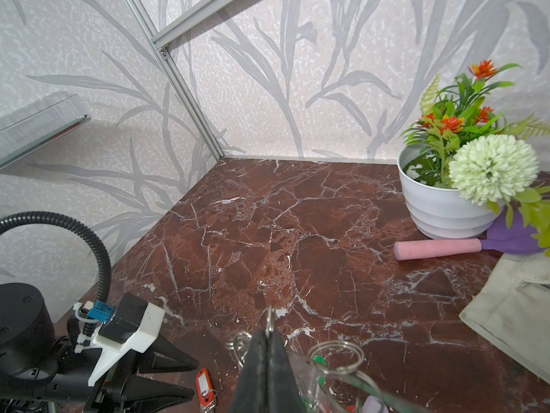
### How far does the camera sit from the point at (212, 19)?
57.4 cm

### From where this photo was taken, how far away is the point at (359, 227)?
43.4 cm

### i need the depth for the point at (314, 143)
65.9 cm

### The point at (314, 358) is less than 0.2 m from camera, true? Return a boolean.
false

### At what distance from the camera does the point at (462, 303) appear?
29.9 cm

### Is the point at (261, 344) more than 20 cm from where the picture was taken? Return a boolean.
false

